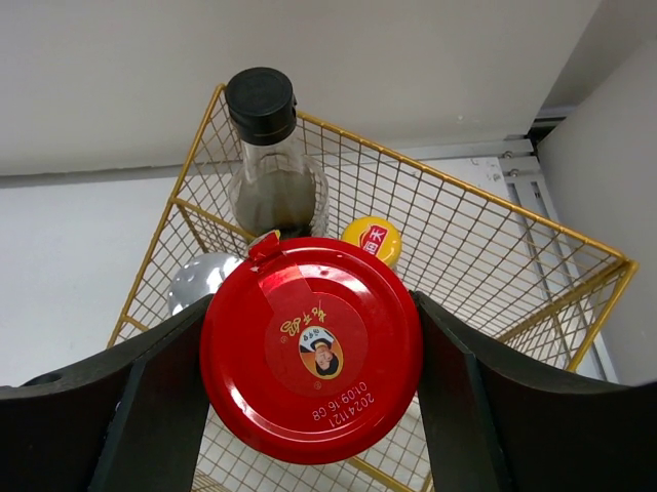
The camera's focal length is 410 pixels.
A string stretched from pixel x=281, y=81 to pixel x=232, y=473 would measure 0.34 meters.
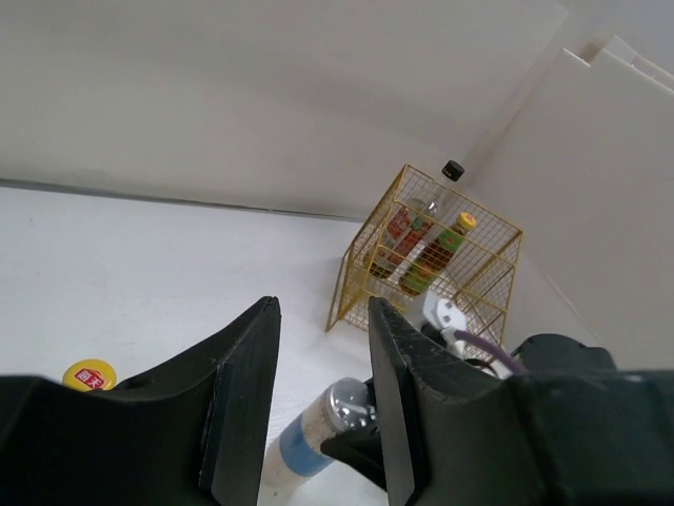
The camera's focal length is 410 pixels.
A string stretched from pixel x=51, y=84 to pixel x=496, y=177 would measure 0.87 meters.
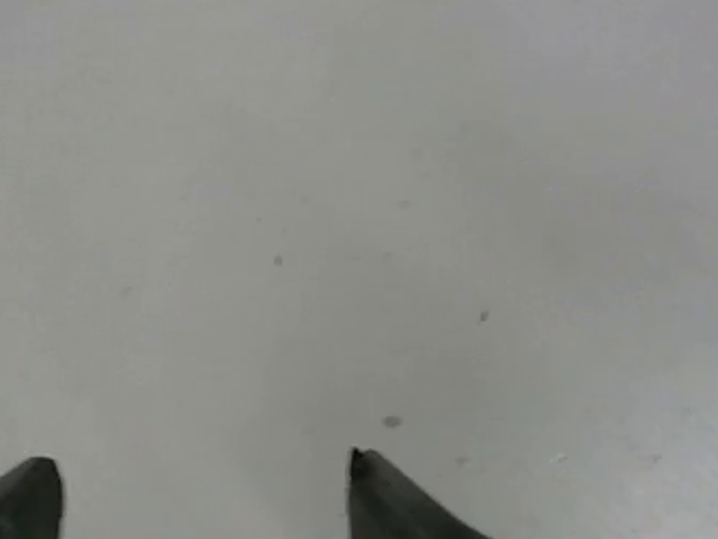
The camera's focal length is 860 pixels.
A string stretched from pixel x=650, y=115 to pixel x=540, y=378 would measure 0.10 meters.
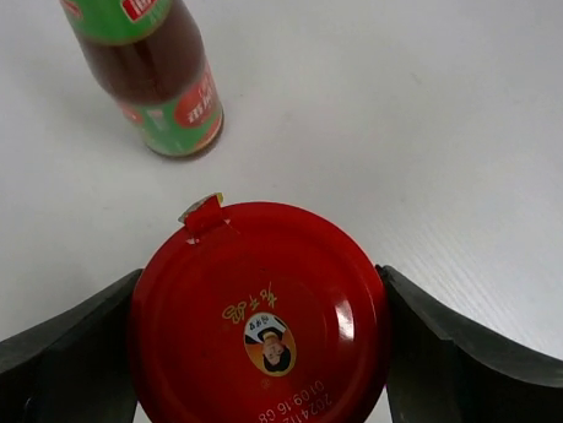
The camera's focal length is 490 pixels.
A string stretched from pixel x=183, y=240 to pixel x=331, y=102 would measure 0.22 meters.
